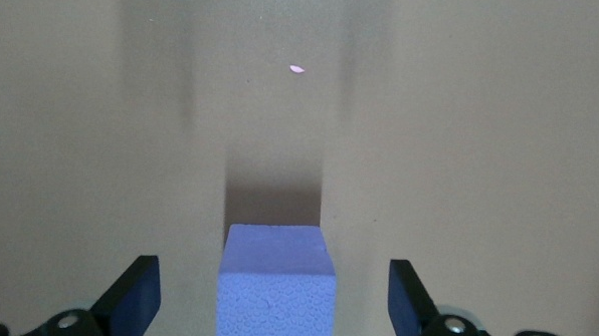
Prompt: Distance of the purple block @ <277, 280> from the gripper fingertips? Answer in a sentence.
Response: The gap is 31 mm.

